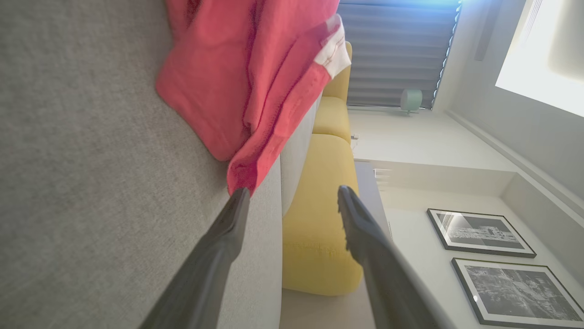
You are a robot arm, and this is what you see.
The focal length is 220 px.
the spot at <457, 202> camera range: 1972 millimeters
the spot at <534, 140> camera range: 1966 millimeters
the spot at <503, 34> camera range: 2450 millimeters
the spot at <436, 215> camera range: 1774 millimeters
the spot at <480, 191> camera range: 2043 millimeters
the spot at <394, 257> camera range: 68 millimeters
